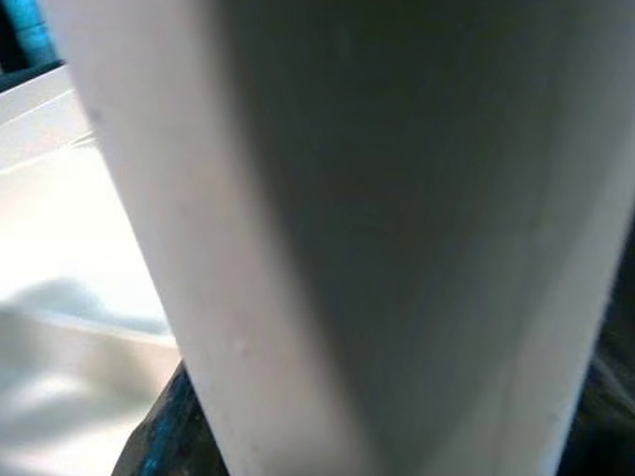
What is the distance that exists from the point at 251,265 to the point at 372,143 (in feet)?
0.060

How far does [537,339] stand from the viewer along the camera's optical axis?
56 millimetres

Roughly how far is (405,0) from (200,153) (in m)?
0.023

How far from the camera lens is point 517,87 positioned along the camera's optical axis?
0.044 m

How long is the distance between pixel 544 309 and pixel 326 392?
1.00 inches

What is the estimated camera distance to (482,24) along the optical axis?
40 millimetres

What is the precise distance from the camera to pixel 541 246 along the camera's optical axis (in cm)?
5.2

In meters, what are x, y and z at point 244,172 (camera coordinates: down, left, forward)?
(-0.006, 0.007, 0.049)

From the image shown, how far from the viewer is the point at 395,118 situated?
42 millimetres

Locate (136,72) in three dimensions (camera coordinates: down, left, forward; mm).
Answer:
(-15, 17, 47)

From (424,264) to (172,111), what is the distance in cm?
2.8

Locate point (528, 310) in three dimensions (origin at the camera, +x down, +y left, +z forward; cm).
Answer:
(0.8, -2.3, 5.4)

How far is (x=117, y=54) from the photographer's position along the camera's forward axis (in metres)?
0.047

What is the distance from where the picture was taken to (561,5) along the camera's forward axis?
42 millimetres

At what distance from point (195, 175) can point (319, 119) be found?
1.4 centimetres

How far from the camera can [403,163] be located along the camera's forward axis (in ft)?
0.143

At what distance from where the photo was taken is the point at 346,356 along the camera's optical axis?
5.2 cm
